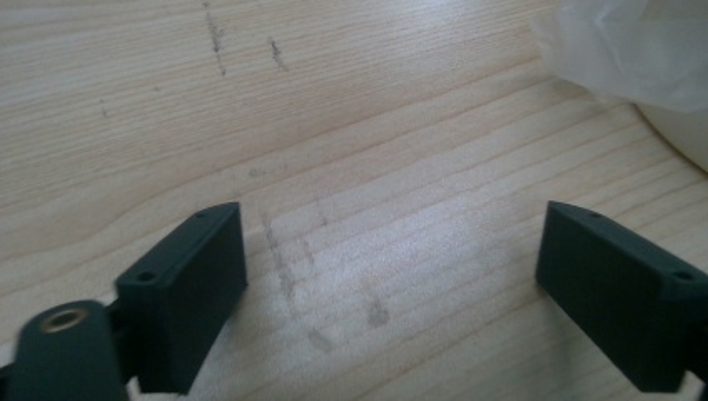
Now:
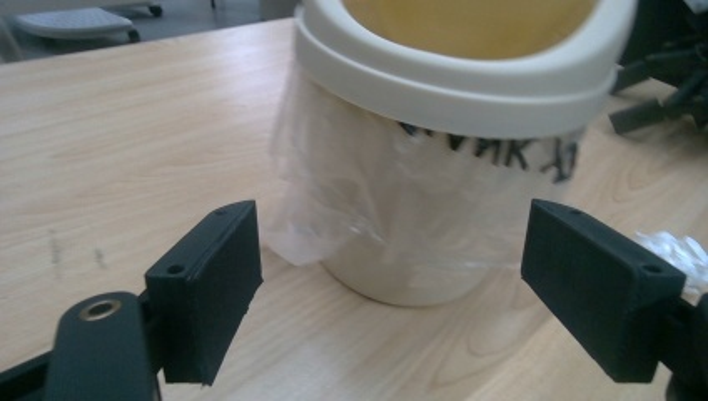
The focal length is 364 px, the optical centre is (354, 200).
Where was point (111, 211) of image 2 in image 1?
out of view
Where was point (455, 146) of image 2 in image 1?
out of view
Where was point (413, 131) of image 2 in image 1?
out of view
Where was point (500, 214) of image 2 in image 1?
out of view
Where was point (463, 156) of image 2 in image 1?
out of view
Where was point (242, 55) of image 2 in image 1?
out of view
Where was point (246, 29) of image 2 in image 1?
out of view
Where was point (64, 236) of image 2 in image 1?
[223, 14]
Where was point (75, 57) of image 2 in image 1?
out of view
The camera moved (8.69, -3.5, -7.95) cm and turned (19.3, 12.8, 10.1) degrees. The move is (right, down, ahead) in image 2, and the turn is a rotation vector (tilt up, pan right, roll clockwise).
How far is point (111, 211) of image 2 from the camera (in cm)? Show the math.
Match in image 1: out of view, so can't triangulate
Depth ≈ 24.1 cm
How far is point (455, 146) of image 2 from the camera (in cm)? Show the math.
Match in image 1: out of view, so can't triangulate
Depth ≈ 12.4 cm
